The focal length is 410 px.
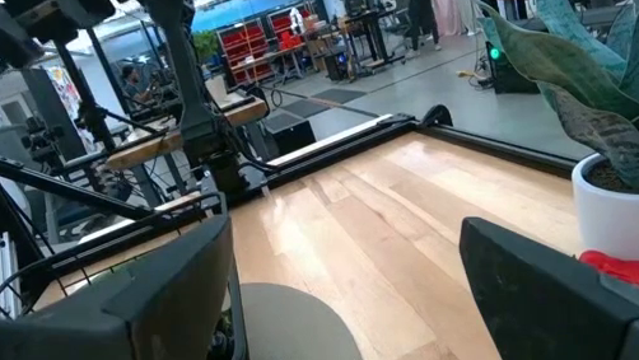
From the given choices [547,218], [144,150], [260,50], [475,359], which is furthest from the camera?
[260,50]

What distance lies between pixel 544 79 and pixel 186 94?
579 mm

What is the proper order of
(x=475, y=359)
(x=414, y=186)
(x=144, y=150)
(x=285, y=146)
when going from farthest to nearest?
(x=285, y=146) > (x=144, y=150) > (x=414, y=186) > (x=475, y=359)

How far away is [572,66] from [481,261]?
0.798 feet

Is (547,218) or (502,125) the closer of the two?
(547,218)

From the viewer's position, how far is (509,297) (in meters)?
0.09

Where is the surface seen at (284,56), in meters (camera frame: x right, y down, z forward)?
(-0.469, -1.641, 5.357)

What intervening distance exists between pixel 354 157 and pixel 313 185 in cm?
12.1

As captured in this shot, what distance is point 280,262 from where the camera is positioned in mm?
520

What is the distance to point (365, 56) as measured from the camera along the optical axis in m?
5.57

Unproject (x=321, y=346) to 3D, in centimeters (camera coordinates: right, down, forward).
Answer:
(0.1, 14.5, 36.1)

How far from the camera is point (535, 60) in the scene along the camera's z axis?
11.08 inches

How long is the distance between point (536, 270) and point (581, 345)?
0.55 inches

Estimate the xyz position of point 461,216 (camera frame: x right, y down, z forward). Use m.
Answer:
(0.166, 0.043, 0.483)

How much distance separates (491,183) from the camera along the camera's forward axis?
0.53 meters

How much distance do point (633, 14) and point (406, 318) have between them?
302 mm

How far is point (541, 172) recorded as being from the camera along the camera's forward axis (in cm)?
51.3

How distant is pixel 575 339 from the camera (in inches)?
2.72

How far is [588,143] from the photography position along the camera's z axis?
0.994ft

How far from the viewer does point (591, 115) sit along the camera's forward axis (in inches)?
11.00

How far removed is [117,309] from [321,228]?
518mm

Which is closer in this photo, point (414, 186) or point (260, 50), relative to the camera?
point (414, 186)

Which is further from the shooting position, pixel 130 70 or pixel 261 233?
pixel 130 70
